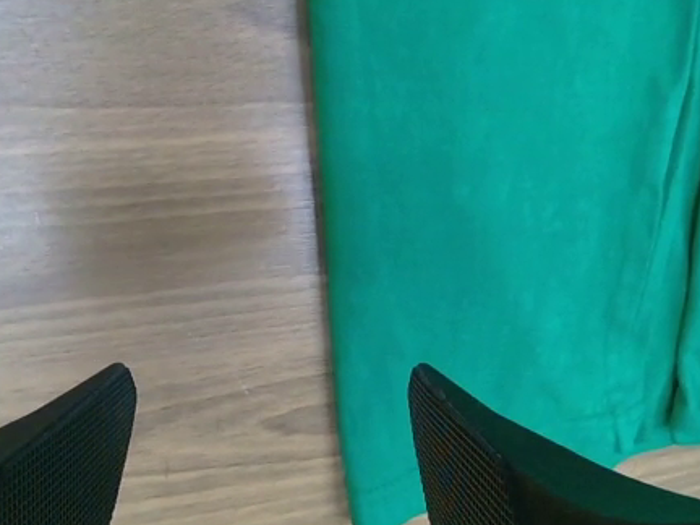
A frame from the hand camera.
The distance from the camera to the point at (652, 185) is 23.0 centimeters.
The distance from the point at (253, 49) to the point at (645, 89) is 12.5 centimeters.
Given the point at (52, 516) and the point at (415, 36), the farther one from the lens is the point at (415, 36).
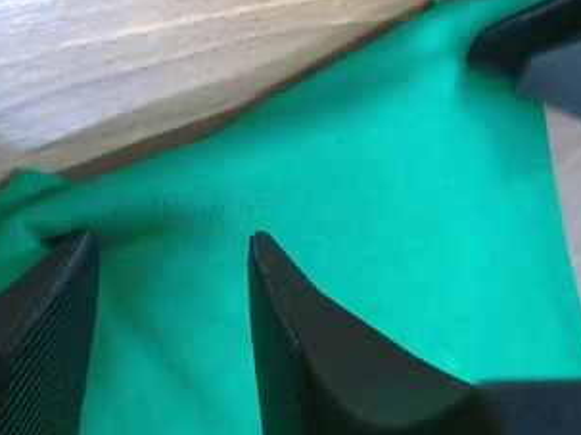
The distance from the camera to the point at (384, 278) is 22.6 centimeters.
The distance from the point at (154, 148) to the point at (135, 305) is 3.7 centimeters.
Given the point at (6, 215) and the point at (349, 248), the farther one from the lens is the point at (349, 248).
